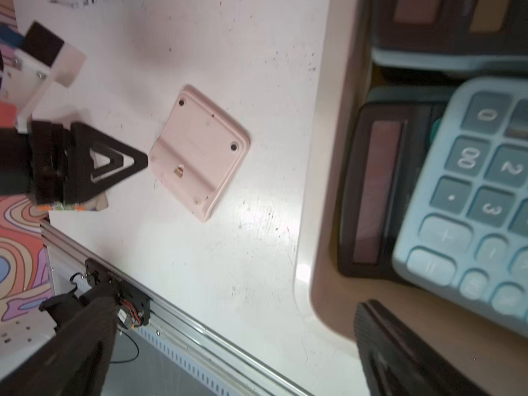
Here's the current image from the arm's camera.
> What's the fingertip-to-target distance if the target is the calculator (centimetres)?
approx 14.3 centimeters
